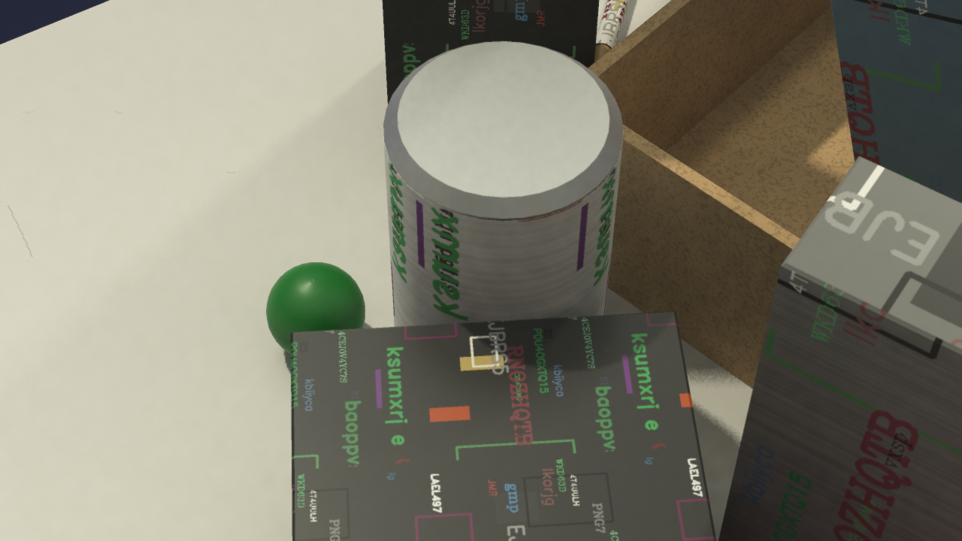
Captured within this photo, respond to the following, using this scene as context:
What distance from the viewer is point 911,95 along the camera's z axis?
1.678 ft

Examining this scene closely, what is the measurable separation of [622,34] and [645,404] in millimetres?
232

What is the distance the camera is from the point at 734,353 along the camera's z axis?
56.5 cm

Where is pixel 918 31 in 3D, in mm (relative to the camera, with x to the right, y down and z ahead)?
(123, -68, 494)

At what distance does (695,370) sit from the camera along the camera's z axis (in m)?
0.575

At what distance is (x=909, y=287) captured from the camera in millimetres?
388

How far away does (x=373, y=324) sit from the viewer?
0.586 m

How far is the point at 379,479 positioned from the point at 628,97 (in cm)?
17.9

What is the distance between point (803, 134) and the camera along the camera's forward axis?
636 millimetres

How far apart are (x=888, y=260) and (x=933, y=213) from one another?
1.8 centimetres

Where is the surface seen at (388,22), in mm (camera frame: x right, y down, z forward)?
(-29, -79, 556)

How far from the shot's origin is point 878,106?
52.4 centimetres

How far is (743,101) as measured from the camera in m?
0.645

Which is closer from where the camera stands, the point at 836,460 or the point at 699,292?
the point at 836,460

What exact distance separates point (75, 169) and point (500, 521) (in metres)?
0.250

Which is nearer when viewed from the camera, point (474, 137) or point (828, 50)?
point (474, 137)

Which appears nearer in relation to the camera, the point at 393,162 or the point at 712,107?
the point at 393,162
